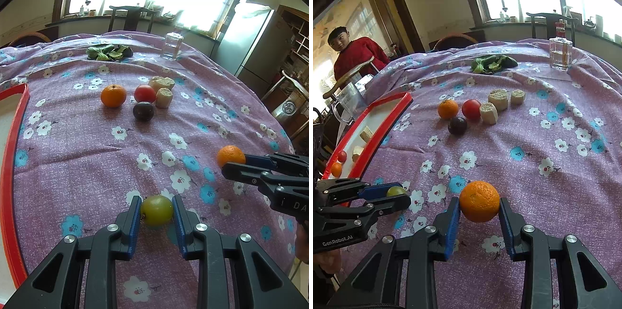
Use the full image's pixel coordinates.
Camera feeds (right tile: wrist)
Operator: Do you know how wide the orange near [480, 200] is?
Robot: 0.031 m.
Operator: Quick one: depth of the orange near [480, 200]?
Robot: 0.107 m.
